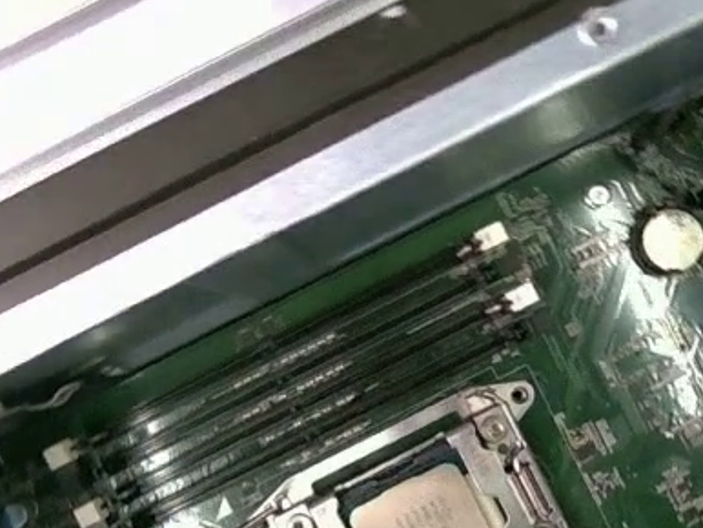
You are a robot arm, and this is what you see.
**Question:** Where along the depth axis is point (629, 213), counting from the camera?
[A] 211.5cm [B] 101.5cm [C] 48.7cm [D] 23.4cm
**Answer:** D

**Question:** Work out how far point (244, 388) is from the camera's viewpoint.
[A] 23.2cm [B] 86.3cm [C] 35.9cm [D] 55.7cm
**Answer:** A

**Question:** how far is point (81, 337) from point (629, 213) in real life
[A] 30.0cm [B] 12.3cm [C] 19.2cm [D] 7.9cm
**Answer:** C

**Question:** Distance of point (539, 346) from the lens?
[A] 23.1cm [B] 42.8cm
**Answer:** A

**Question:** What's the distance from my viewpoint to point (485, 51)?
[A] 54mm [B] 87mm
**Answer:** B

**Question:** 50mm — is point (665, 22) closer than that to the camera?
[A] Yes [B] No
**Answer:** B

